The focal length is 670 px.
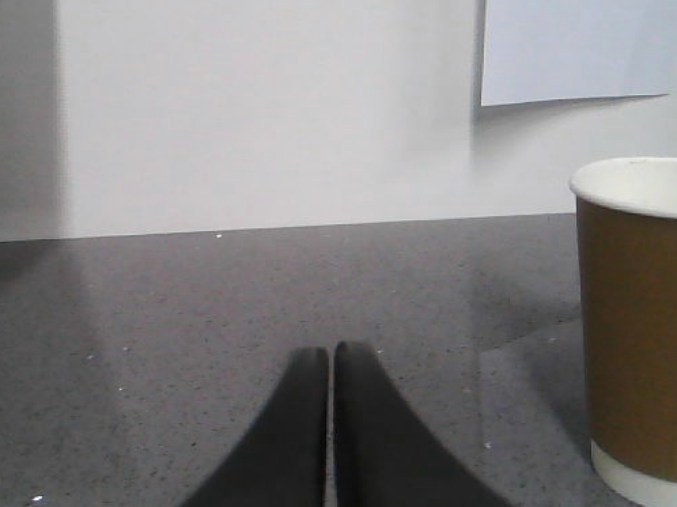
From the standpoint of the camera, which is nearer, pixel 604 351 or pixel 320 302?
pixel 604 351

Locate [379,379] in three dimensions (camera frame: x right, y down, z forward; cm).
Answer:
(0.6, 1.9, 10.2)

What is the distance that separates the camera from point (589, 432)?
306 mm

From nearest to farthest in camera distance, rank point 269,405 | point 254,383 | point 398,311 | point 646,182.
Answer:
point 269,405 < point 646,182 < point 254,383 < point 398,311

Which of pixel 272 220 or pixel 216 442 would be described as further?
pixel 272 220

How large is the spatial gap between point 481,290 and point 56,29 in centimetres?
43.4

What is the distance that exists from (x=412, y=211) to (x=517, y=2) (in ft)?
0.699

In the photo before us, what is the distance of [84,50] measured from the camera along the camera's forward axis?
59.7cm

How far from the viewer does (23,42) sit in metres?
0.591

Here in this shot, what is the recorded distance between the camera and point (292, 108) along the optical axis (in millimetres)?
624

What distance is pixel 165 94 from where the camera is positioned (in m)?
0.613

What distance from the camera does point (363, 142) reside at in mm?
638

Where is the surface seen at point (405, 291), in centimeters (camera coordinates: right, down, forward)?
(5.0, 2.8, 49.7)

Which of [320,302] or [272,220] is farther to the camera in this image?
[272,220]

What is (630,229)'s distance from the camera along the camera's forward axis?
0.804ft

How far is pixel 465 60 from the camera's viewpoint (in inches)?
24.41

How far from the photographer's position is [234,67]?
1.999ft

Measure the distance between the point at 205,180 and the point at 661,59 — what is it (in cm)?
44.1

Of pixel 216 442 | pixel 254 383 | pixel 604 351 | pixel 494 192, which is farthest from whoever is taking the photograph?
pixel 494 192

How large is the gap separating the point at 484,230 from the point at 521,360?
0.251m

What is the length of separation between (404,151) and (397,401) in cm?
56.3

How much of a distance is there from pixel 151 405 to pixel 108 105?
0.354 m

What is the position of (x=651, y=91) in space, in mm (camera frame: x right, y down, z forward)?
(294, -152, 632)
